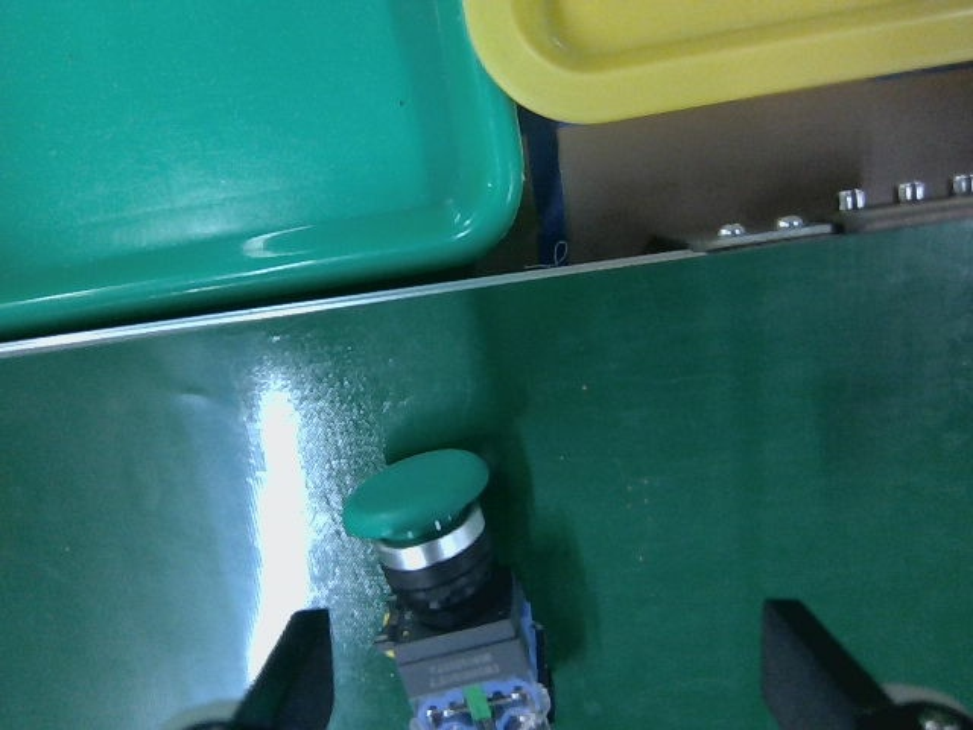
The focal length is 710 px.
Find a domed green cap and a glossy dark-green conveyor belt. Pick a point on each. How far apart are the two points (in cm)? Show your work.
Domed green cap: at (411, 502), depth ≈ 17.7 cm
Glossy dark-green conveyor belt: at (715, 434), depth ≈ 18.8 cm
Offset across the image ≈ 8.1 cm
Depth offset = 18.8 - 17.7 = 1.1 cm
Total distance = sqrt(offset across the image^2 + depth offset^2) = sqrt(8.1^2 + 1.1^2) = 8.2 cm
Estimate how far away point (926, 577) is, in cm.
19.2
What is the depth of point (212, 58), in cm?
23.9
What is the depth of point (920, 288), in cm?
17.5
